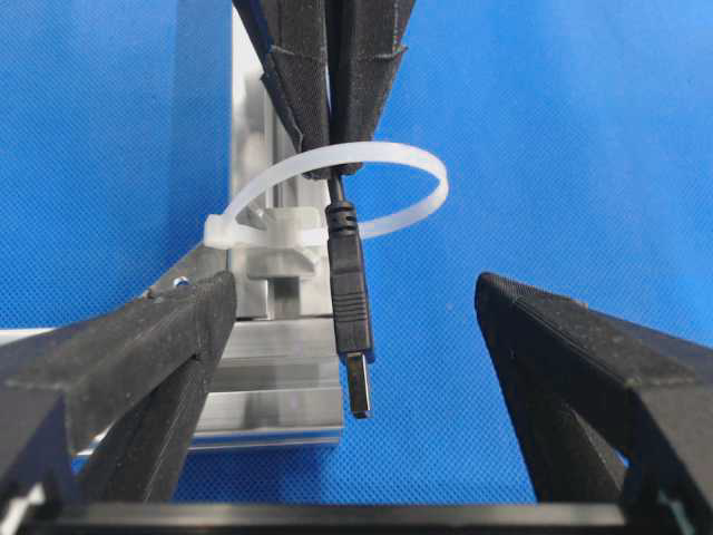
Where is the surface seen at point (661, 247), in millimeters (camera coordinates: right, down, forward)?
(104, -5, 231)

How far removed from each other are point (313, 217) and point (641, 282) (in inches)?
4.35

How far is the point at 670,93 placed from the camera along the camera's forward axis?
25.7 centimetres

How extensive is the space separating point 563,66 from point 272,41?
0.149m

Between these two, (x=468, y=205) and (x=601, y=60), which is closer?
(x=468, y=205)

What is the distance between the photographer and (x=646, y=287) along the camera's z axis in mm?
225

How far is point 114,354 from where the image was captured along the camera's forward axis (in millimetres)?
95

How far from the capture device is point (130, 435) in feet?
0.394

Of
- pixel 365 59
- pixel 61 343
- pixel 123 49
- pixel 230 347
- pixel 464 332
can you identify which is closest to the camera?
pixel 61 343

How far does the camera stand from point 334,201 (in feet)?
0.543

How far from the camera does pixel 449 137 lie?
0.797 ft

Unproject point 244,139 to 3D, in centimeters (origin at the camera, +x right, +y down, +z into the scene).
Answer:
(-2.8, -3.5, 20.3)

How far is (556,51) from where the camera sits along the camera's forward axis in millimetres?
261

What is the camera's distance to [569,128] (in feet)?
0.812

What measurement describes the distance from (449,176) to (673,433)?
0.167m

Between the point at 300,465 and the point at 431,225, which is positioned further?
the point at 431,225

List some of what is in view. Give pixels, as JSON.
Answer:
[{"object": "thin black wire", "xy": [347, 291]}]
